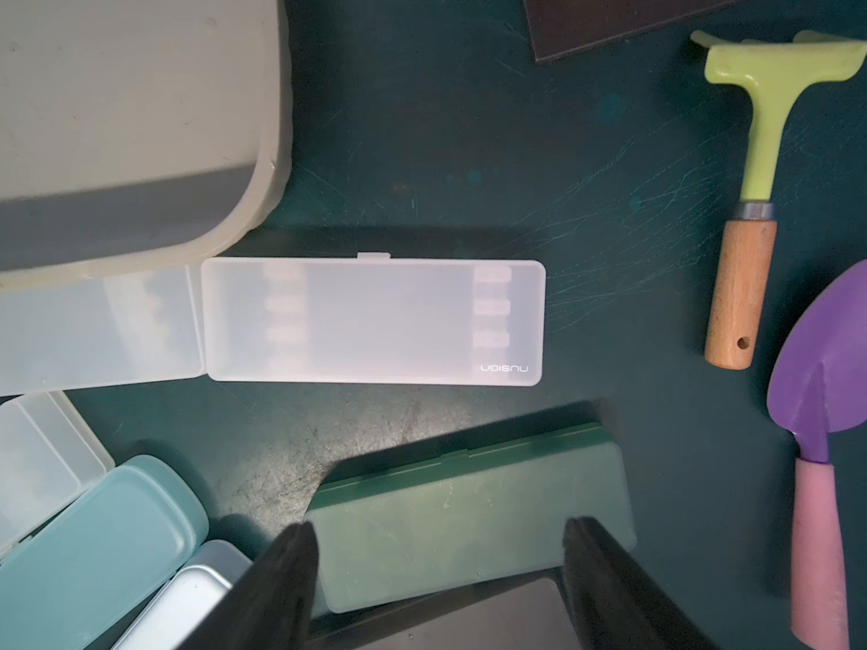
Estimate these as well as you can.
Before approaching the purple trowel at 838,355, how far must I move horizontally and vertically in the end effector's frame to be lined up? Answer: Right: 0.244 m / down: 0.029 m
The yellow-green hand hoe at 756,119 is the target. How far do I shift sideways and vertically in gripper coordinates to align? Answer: Right: 0.168 m / up: 0.092 m
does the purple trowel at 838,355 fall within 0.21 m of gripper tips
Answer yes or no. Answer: No
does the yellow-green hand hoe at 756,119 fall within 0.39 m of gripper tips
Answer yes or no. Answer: Yes
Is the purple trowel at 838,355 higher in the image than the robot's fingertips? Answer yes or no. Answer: Yes
